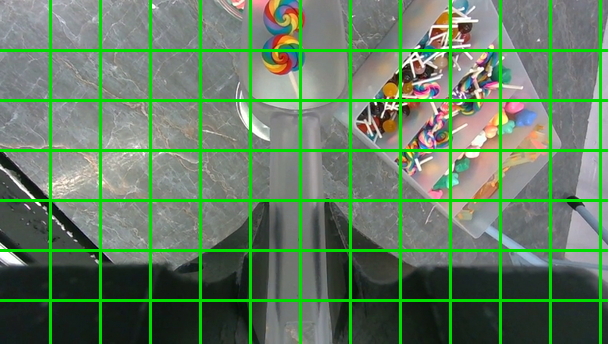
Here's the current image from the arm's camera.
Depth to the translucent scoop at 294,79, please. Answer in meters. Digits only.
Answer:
0.139
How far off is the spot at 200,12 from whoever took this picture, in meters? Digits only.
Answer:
0.257
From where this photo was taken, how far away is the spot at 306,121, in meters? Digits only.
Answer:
0.139
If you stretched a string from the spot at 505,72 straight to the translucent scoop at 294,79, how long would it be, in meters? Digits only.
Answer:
0.312
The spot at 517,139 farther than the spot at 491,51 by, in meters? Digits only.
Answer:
0.059
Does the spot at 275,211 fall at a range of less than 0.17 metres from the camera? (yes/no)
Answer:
yes
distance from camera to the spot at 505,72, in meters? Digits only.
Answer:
0.340
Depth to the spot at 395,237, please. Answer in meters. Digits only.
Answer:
0.458
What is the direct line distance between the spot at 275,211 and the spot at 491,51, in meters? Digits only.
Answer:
0.326
